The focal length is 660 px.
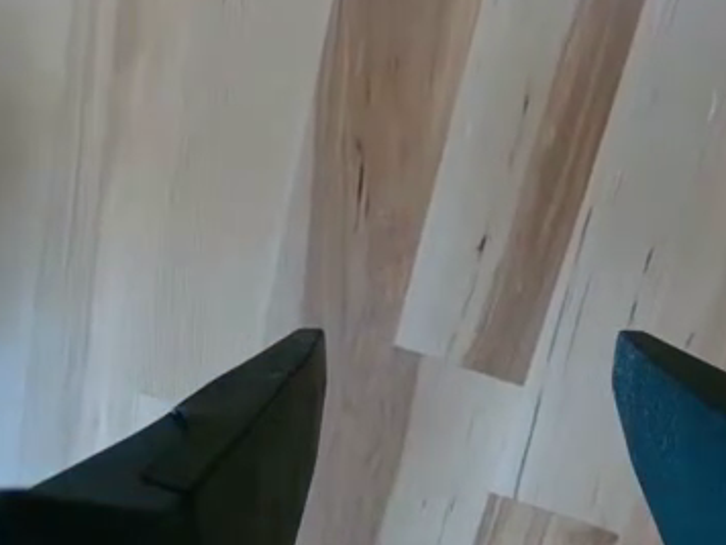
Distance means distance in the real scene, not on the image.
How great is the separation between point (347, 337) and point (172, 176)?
7.9 centimetres

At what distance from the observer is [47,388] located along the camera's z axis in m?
0.257

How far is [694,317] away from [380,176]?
4.08 inches

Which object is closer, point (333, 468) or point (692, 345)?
point (692, 345)

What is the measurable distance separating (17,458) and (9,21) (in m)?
0.161

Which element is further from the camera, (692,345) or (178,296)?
(178,296)

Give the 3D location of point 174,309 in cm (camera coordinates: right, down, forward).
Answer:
(-6.4, 1.2, 23.5)

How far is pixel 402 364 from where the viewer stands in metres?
0.216

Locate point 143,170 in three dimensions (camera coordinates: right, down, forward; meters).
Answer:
(-0.072, -0.034, 0.226)

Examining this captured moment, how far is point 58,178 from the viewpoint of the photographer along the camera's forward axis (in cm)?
23.5

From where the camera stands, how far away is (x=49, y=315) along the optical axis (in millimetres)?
249

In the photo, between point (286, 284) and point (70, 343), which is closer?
point (286, 284)

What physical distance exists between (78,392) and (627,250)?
0.200 m

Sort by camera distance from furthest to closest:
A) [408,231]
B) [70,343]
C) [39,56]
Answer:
1. [70,343]
2. [39,56]
3. [408,231]

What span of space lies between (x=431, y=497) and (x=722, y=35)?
0.168 metres

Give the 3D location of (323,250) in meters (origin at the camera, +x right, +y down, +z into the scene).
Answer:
(-0.012, -0.007, 0.215)

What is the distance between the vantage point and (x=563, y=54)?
0.182 m

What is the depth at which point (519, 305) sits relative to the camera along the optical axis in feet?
0.662

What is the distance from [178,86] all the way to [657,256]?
6.23 inches

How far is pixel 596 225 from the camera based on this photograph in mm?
190

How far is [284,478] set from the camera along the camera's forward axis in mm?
84

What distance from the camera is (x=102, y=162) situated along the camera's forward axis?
0.229 metres

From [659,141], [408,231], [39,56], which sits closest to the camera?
[659,141]
